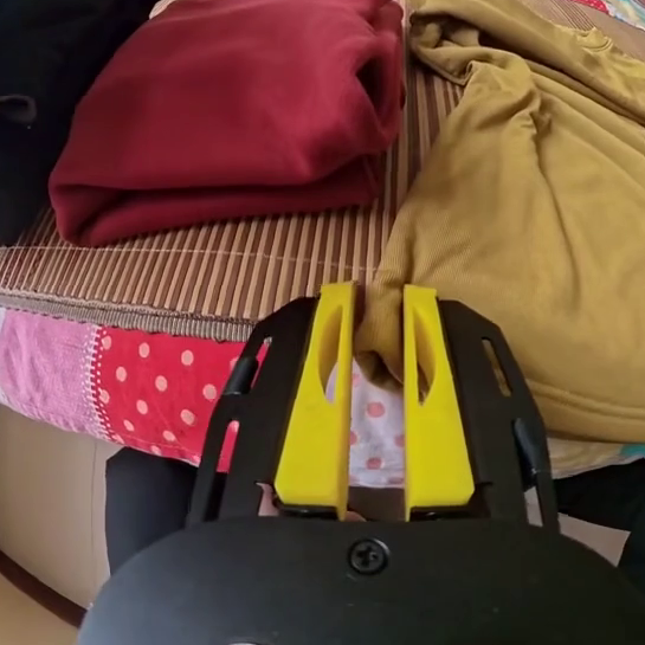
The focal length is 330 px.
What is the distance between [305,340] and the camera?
10.2 cm

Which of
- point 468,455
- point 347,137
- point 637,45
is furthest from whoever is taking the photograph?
point 637,45

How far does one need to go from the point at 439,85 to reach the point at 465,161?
118 mm

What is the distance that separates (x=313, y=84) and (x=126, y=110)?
12.2 cm

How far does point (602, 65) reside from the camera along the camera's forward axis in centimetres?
22.6

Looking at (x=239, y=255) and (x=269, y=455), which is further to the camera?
(x=239, y=255)

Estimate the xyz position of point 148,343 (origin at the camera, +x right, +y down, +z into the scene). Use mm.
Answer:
(-98, 13, 178)

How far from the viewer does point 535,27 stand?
21.0cm

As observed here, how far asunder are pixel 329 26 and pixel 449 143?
10.8 centimetres

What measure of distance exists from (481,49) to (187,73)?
0.808ft

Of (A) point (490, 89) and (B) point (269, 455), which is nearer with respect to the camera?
(B) point (269, 455)

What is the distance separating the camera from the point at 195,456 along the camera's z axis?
181mm

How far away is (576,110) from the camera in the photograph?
8.03 inches

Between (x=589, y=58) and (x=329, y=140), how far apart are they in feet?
1.214

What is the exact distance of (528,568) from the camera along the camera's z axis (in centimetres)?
4.1

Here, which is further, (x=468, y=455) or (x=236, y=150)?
(x=236, y=150)

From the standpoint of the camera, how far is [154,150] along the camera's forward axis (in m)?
0.162

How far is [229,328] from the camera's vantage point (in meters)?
0.174

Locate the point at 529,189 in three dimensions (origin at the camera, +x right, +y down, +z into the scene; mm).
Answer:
(131, -85, 176)

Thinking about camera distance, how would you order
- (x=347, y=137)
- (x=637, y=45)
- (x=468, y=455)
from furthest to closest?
1. (x=637, y=45)
2. (x=347, y=137)
3. (x=468, y=455)

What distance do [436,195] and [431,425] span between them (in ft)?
0.482

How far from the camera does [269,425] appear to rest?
80 millimetres

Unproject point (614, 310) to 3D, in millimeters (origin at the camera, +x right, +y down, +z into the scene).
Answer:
(173, -4, 150)
